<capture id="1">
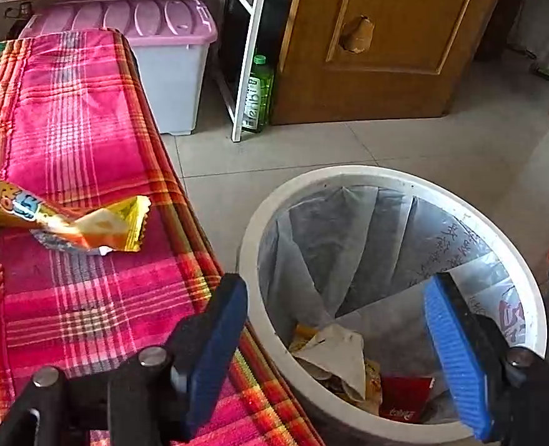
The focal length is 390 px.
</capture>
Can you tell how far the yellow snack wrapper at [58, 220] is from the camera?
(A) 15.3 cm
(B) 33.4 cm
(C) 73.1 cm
(A)
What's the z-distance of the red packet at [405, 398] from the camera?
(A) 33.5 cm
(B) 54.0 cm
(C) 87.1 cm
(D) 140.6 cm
(A)
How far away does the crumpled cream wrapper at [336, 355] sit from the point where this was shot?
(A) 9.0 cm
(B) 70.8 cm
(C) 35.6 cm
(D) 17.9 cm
(C)
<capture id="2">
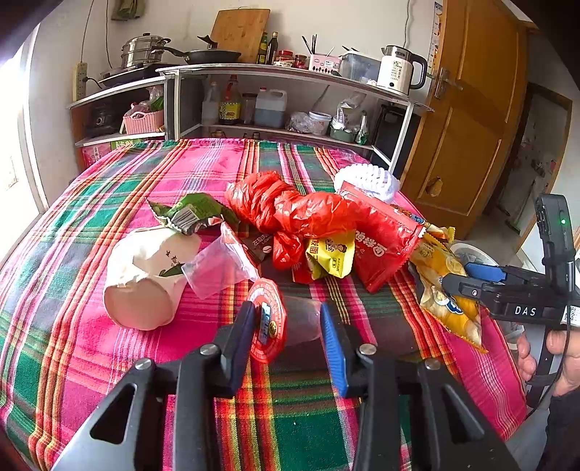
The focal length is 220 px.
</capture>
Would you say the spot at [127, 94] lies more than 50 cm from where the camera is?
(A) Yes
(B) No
(A)
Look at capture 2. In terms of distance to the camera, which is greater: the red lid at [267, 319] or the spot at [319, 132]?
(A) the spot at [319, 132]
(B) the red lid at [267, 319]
(A)
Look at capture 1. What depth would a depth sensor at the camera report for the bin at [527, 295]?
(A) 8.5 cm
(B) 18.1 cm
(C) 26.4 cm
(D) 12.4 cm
(C)
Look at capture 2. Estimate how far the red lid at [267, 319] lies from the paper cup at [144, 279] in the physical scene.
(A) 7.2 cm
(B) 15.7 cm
(A)
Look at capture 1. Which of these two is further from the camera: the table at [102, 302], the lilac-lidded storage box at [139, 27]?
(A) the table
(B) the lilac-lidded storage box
(B)
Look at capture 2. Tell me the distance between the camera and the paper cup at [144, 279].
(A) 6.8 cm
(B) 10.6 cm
(B)
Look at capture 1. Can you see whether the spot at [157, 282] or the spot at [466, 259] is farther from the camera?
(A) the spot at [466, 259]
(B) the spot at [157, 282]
(A)
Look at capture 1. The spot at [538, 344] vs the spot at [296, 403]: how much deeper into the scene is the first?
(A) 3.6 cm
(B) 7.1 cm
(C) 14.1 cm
(B)
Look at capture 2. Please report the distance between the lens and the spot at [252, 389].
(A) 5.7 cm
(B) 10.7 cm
(B)
